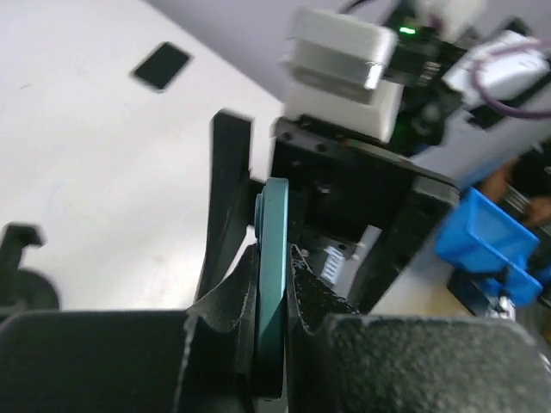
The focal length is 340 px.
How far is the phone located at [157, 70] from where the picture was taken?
696 mm

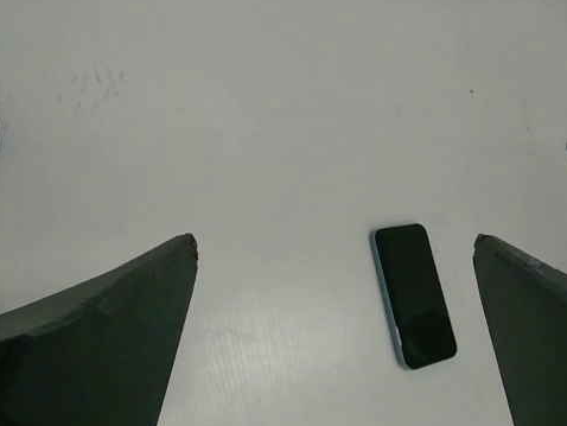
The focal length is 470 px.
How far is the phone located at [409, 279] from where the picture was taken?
493 mm

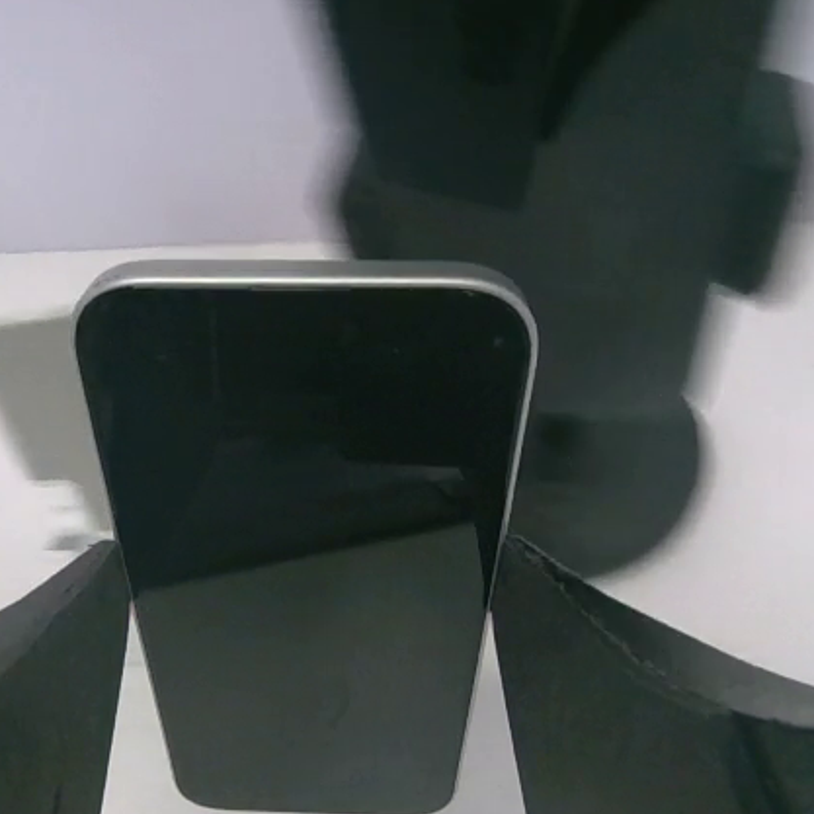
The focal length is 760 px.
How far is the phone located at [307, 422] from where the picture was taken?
119 mm

